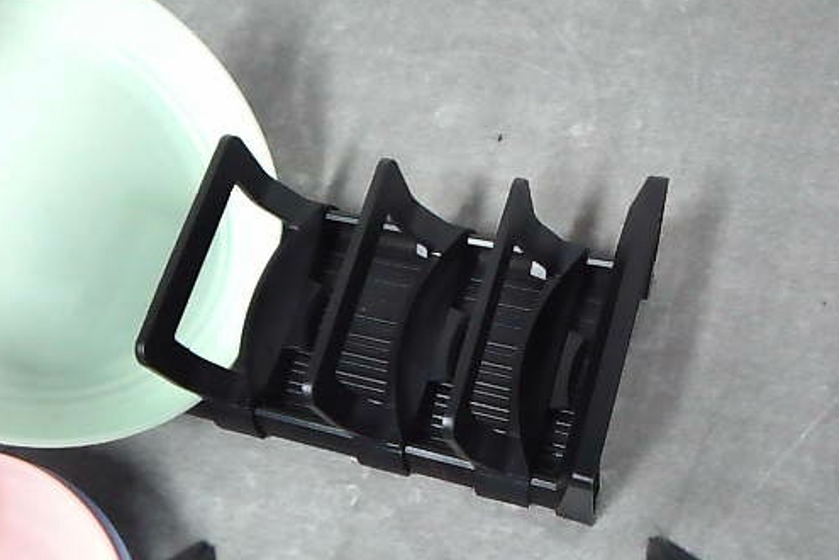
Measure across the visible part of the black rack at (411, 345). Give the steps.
Real size ≈ 17.8 cm
Opposite edges: (176, 243), (626, 351)
Apparent size = sqrt((626 - 176)^2 + (351 - 243)^2) = 463 px
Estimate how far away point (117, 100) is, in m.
0.342
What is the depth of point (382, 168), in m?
0.303
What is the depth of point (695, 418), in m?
0.324
